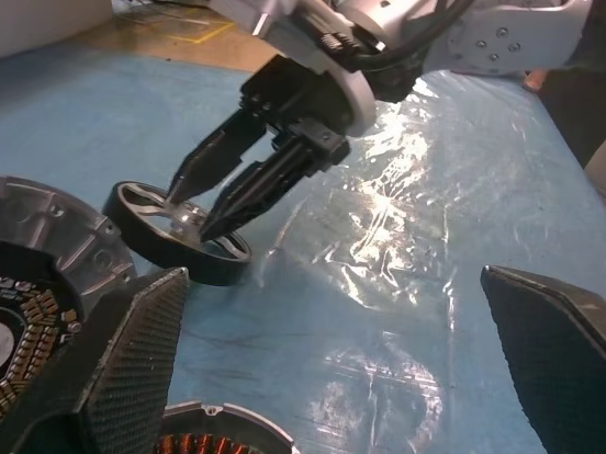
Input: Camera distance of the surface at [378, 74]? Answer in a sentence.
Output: It's 0.225 m away.
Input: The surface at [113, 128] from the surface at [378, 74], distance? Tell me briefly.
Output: Best guess: 0.287 m.
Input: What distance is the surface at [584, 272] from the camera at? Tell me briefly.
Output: About 0.274 m from the camera.
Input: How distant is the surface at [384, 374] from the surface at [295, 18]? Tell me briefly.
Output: Around 0.160 m, point to point.
